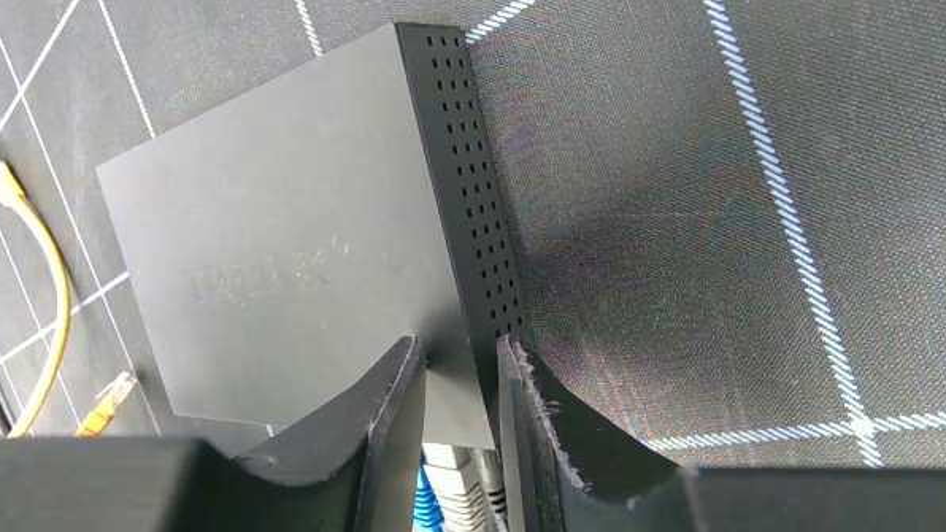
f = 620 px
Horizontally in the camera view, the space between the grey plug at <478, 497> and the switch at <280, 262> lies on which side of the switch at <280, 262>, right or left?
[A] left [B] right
B
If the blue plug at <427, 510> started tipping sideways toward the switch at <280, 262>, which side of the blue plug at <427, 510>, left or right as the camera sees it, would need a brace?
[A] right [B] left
B
